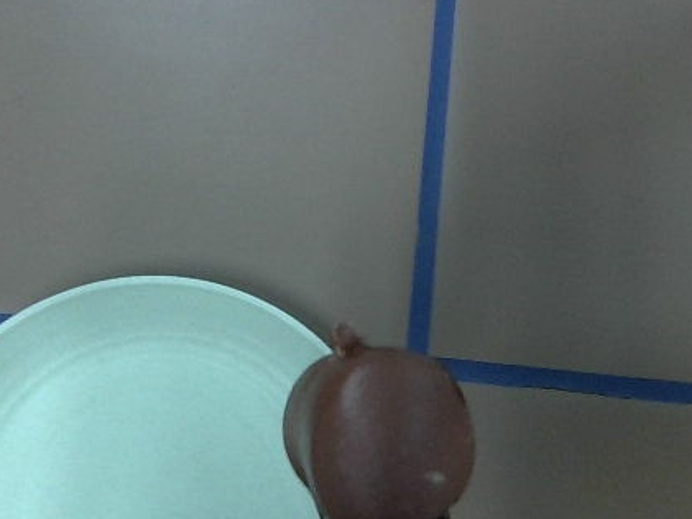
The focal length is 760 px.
- What's the distance to the spot at <69, 96> from the camera position?
- 34.3 cm.
- Say how far the spot at <457, 140> is from the spot at <327, 294>.
- 9.6 cm.
- distance camera the spot at <156, 409>
- 31.9 cm.
